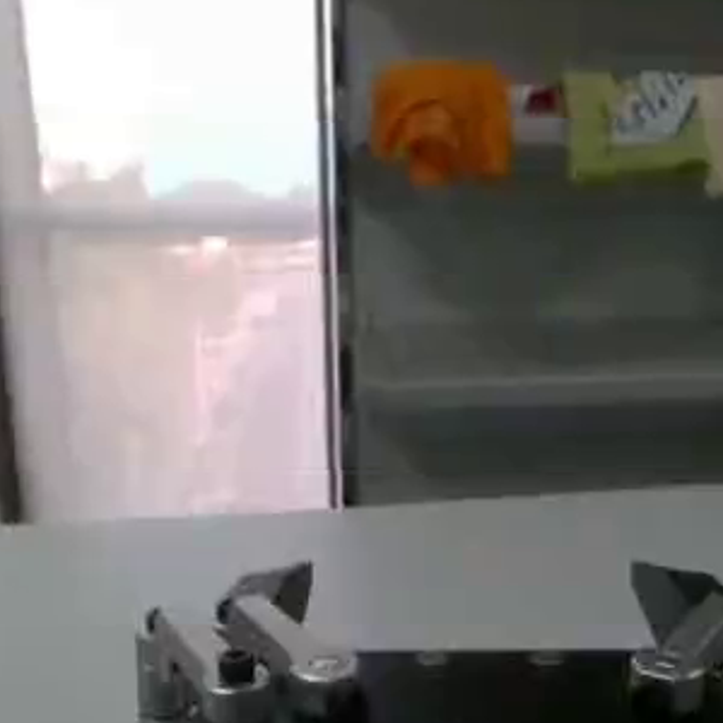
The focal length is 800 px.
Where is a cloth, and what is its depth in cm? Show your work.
Pixel: (437, 100)
Edges: (372, 124), (509, 124)
Apparent span = 509 - 372 = 137 px
Actual span ≈ 18.1 cm
Distance from the camera = focal length · actual span / apparent span = 800 · 18.1 / 137 = 105.7 cm
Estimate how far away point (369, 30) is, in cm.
137.8
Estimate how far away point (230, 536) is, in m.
0.53
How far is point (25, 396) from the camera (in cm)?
165.7
